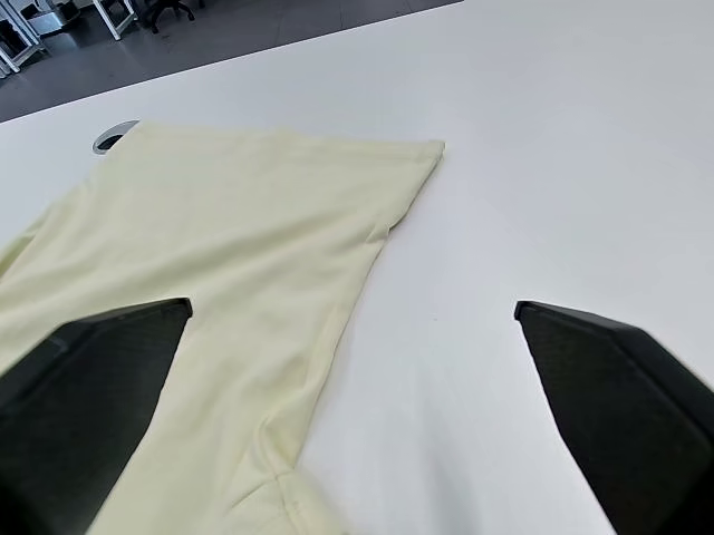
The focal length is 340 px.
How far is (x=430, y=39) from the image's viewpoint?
37.0 centimetres

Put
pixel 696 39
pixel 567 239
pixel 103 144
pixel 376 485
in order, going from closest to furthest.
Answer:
pixel 376 485
pixel 567 239
pixel 696 39
pixel 103 144

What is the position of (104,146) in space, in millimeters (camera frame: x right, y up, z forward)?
(-284, 158, 381)

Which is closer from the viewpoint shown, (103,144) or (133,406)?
(133,406)

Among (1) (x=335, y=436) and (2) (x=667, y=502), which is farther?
(1) (x=335, y=436)

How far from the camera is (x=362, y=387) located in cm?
16.8

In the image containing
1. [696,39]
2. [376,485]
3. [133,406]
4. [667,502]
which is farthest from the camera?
[696,39]

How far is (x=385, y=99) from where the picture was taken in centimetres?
31.9

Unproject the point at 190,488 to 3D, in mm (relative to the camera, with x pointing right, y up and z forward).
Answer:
(-75, -91, 153)

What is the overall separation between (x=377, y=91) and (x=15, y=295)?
0.354m

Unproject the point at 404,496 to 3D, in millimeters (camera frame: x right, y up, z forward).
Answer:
(19, -85, 137)

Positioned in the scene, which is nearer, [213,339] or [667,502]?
[667,502]

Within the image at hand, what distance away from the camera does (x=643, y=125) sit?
237 millimetres

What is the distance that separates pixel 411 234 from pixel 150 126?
1.126 ft

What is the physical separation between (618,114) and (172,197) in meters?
0.359

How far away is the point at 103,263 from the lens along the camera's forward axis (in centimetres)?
26.1

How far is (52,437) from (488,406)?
0.149 metres

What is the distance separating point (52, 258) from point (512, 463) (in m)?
0.357

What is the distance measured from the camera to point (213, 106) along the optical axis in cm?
37.9

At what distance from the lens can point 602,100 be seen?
259 mm

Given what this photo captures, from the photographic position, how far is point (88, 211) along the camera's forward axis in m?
0.309

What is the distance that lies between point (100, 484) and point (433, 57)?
1.354ft

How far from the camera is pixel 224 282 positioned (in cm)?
22.4
